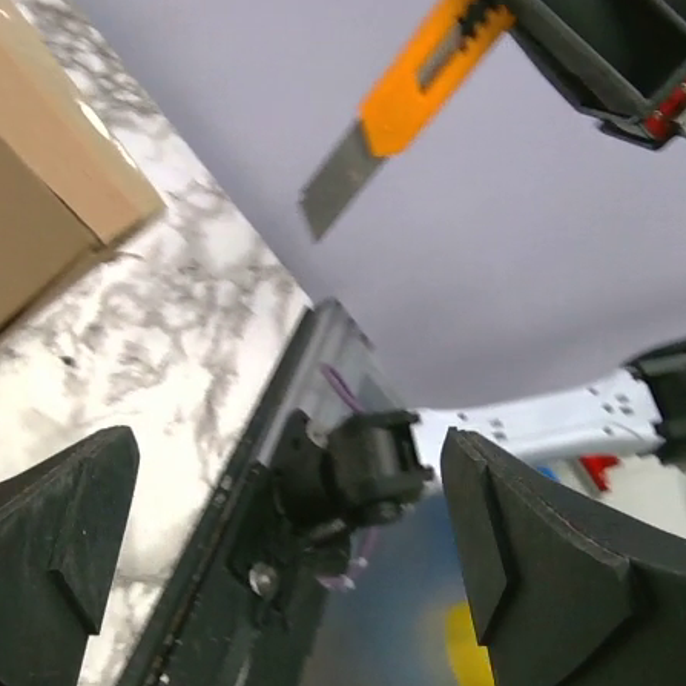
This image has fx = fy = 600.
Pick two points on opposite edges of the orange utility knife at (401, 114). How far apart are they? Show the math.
True size ≈ 2.3 cm
Edge pixels: (372, 90), (420, 131)
Size in the image = sqrt((420 - 372)^2 + (131 - 90)^2) = 63 px
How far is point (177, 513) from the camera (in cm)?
46.5
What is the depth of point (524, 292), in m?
0.73
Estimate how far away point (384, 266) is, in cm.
74.6
